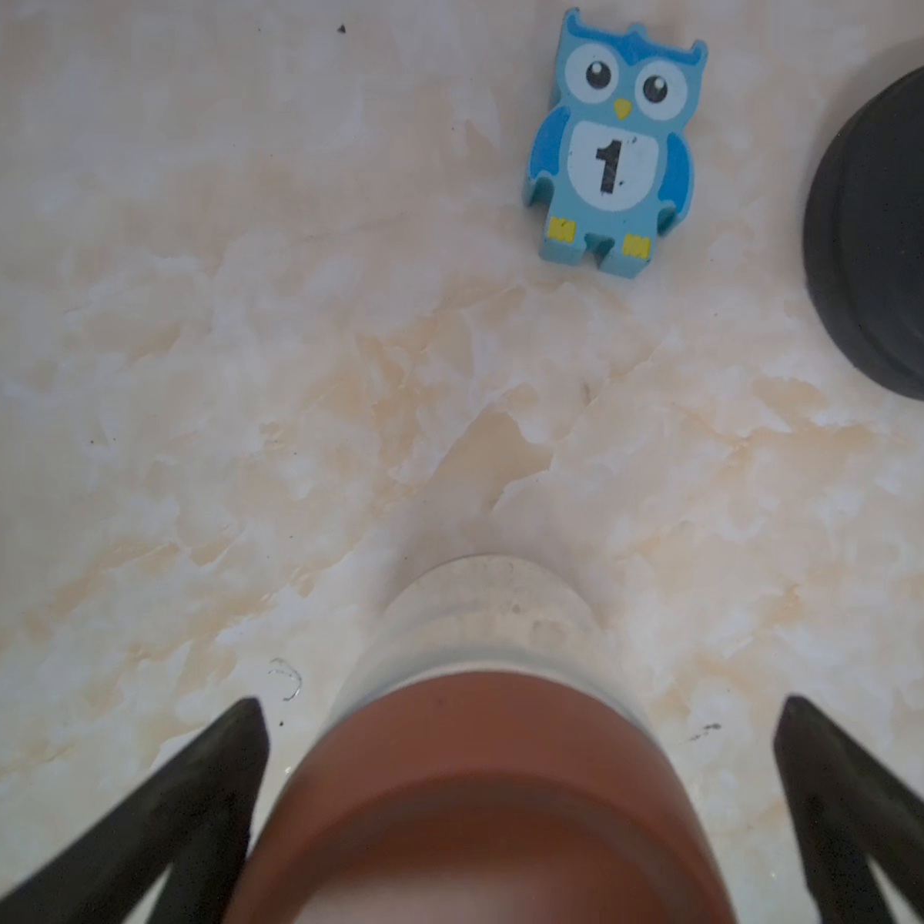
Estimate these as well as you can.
The reddish-brown lid lies roughly 2.6 centimetres from the fingertips.
